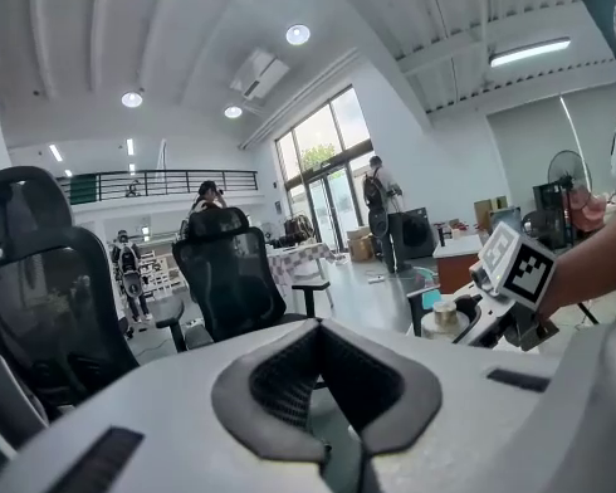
From where the picture was taken, the point at <175, 213> is about 541 centimeters away.
The depth of the point at <350, 160> is 466 centimeters.
The depth at the point at <247, 103> is 485 centimeters.
Of the point at <145, 257> and the point at <380, 64>, the more distant from the viewpoint is the point at <145, 257>.
From the point at <187, 115> to the point at <430, 150> it is 744 centimeters.
Seen from the camera, the point at <187, 115> lies at a depth of 507 centimeters.
